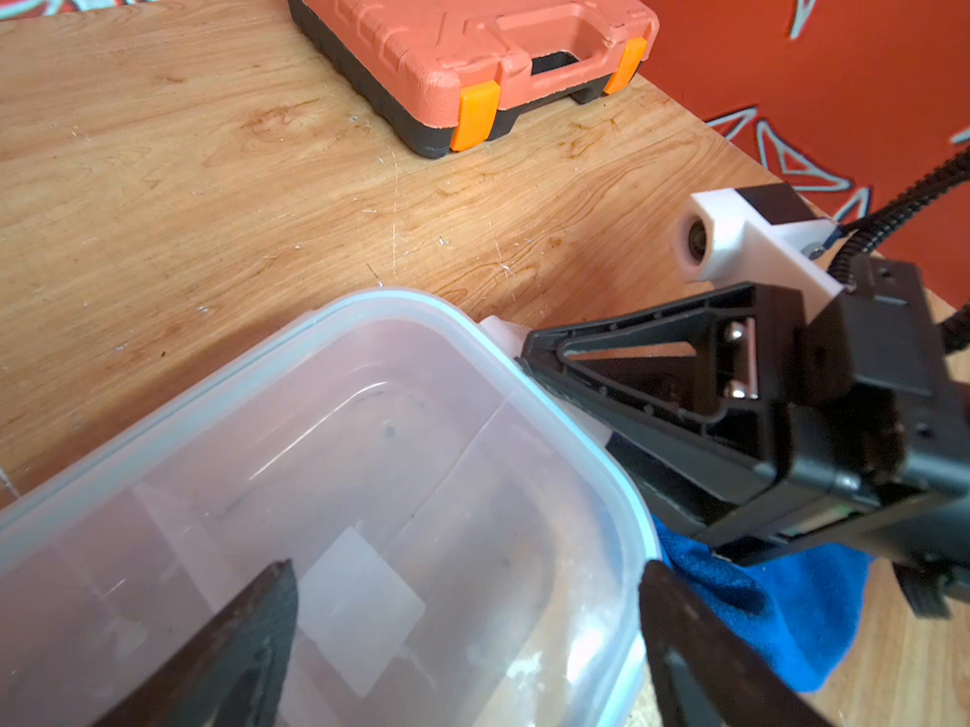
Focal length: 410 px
How far from the tips of my gripper is the orange tool case at x=450, y=64?
A: 2.259 m
B: 0.547 m
C: 0.269 m
D: 1.112 m
-> C
Tell me the sideways offset of the blue cloth at x=790, y=601 relative to the end effector.
A: left by 0.136 m
B: right by 0.136 m
-> B
How much approach distance remains between the fingertips and the blue cloth at x=790, y=601?
A: 0.009 m
B: 0.044 m
C: 0.020 m
D: 0.004 m
-> B
how far is the blue cloth at x=790, y=601 off the gripper line vertically in the hand cam
A: up by 0.074 m
B: down by 0.074 m
-> B
